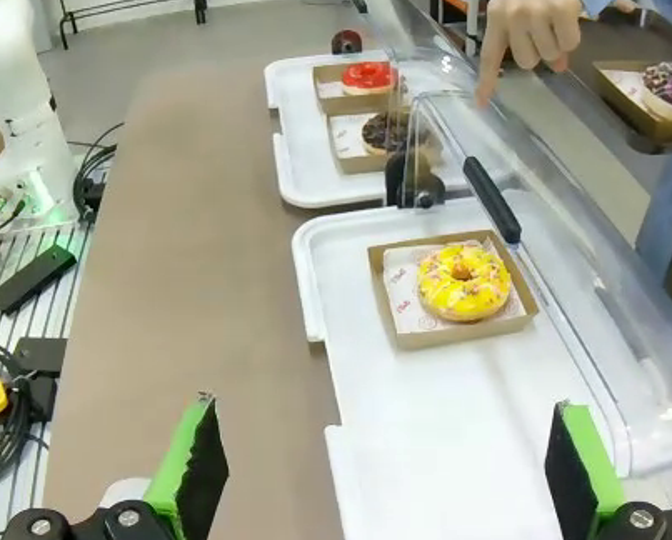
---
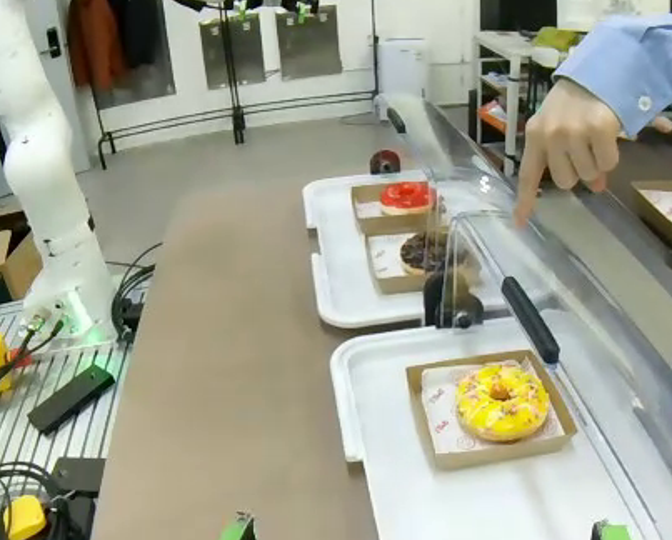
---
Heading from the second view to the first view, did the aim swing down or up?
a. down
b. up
a
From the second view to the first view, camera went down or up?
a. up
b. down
b
